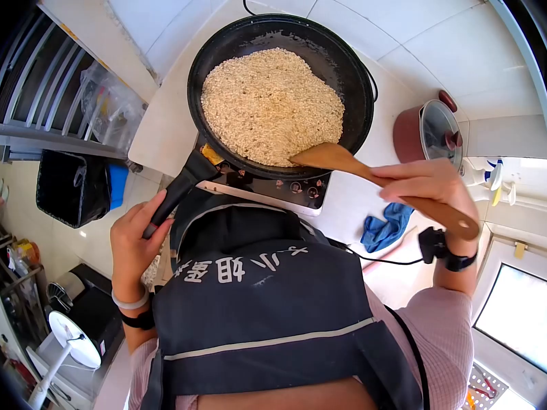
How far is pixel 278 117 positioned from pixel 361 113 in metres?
0.161

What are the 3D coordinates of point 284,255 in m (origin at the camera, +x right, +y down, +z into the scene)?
(0.013, 0.060, 0.246)

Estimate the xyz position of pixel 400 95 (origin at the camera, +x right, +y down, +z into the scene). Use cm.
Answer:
(43.2, -38.5, 55.5)

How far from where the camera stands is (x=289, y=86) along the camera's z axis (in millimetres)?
355

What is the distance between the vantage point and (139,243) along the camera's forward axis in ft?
0.763

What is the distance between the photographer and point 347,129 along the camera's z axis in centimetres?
37.5

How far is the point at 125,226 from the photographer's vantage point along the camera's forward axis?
222 mm

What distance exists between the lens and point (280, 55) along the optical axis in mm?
360

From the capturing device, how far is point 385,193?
0.664ft

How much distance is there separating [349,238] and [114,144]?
1.112 m

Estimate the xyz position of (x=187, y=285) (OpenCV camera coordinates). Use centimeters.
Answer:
(-10.6, 9.7, 22.8)

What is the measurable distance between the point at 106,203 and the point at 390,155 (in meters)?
1.343

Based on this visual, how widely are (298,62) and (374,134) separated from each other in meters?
0.405

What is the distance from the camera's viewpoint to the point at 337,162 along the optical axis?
11.14 inches

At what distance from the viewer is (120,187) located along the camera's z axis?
3.583 feet

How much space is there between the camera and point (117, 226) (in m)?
0.224
